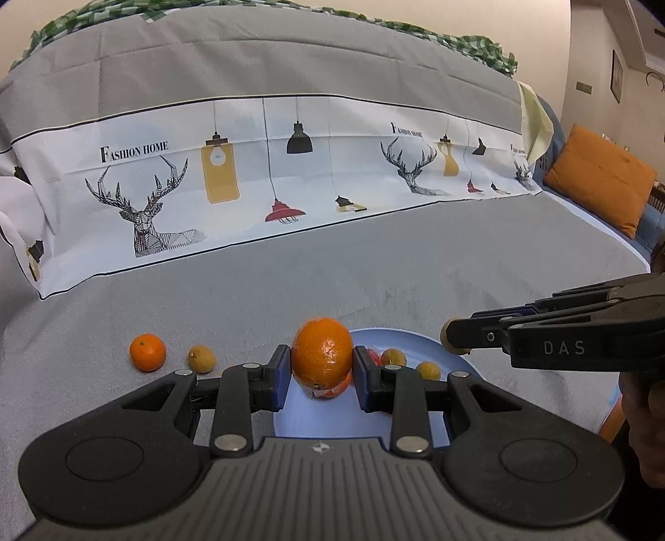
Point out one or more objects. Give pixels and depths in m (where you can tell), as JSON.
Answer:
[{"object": "printed white band", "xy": [291, 174]}, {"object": "small mandarin", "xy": [147, 352], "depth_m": 0.257}, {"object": "small yellow fruit", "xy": [201, 358], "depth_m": 0.271}, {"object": "light blue plate", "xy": [332, 420], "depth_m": 0.248}, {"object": "orange cushion", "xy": [598, 179]}]

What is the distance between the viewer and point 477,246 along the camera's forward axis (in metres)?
0.54

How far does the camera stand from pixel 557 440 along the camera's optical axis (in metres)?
0.05

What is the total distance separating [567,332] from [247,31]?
663 millimetres

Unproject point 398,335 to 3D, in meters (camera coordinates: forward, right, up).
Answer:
(0.310, 0.077, -0.059)

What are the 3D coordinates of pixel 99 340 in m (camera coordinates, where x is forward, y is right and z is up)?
(0.280, -0.255, -0.071)

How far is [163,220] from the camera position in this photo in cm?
48.0

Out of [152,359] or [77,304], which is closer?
[152,359]

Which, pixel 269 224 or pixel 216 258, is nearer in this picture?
pixel 216 258

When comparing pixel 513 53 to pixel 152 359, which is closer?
pixel 152 359

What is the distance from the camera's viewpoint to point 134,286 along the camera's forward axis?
36.6 cm

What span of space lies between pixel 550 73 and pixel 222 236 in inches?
75.66

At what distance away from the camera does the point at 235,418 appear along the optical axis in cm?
7.1

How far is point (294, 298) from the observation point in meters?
0.38

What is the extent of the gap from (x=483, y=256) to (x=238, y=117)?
1.700 ft

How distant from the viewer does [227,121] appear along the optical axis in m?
0.50

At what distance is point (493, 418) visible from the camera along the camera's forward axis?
0.204ft

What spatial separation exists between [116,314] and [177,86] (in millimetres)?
406
